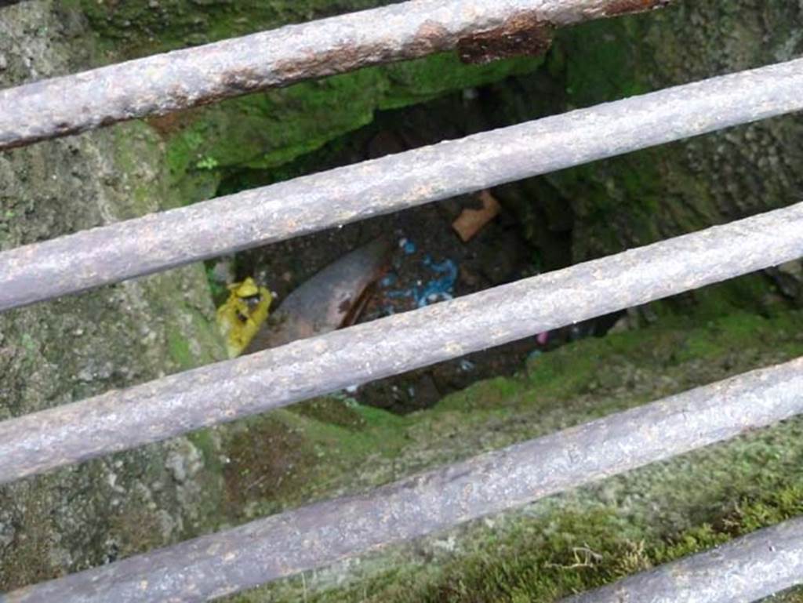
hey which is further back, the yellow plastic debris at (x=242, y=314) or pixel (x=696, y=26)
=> I'd go with the yellow plastic debris at (x=242, y=314).
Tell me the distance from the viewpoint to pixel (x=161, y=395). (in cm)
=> Looks like 67.5 centimetres.
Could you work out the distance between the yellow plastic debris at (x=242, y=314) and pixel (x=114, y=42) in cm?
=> 28.1 centimetres or so.
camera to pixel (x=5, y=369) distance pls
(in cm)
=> 82.0 centimetres, roughly.
